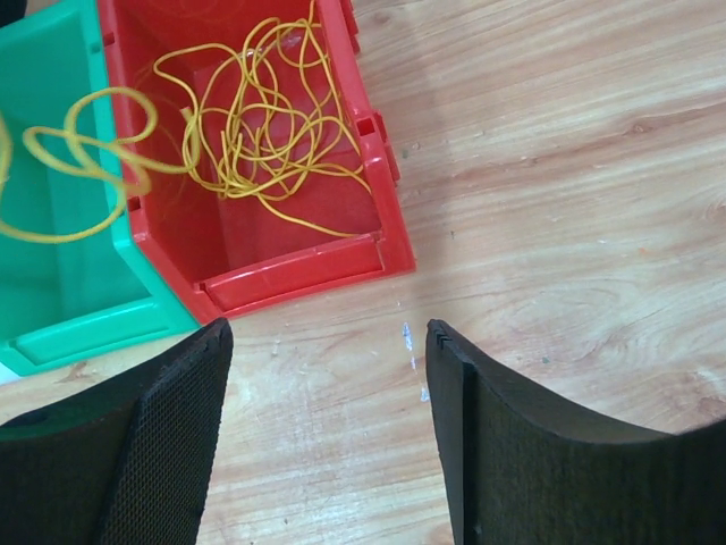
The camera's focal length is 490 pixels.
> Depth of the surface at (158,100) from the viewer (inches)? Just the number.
10.1
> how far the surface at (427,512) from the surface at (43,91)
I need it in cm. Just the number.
33.5
